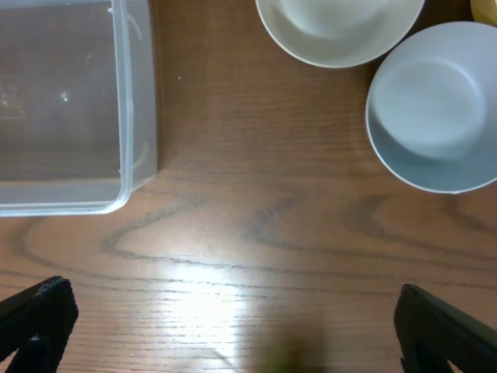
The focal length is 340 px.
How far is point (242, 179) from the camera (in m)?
0.304
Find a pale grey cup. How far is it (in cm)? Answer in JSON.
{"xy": [457, 98], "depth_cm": 27.6}
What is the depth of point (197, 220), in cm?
31.3
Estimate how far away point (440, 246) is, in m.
0.294
